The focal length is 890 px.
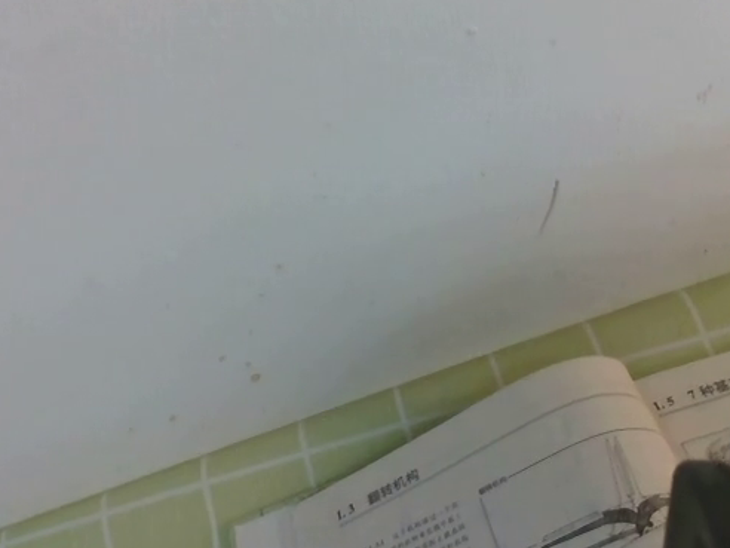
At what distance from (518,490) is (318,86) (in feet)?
0.630

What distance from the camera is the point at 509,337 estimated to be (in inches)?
17.83

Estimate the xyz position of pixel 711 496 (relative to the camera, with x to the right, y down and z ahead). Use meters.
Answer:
(0.038, 0.024, 0.097)

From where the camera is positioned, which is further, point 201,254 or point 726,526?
point 201,254

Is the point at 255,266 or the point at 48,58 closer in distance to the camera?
the point at 48,58

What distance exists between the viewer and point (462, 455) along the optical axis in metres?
0.403

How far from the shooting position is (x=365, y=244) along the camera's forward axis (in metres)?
0.363

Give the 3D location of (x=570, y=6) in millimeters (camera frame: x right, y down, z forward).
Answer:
(66, -86, 292)

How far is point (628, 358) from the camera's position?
0.442 meters

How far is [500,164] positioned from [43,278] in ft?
0.577

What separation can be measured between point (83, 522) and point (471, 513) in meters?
0.206

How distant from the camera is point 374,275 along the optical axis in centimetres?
38.3

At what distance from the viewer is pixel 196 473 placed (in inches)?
18.37

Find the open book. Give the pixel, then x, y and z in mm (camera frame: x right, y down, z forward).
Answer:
(509, 526), at (60, 105, 369)

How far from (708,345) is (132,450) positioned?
289 mm

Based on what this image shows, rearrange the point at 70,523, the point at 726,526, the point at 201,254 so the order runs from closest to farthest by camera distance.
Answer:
the point at 726,526
the point at 201,254
the point at 70,523

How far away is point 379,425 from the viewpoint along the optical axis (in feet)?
1.502

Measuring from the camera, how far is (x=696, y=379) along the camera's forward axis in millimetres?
424
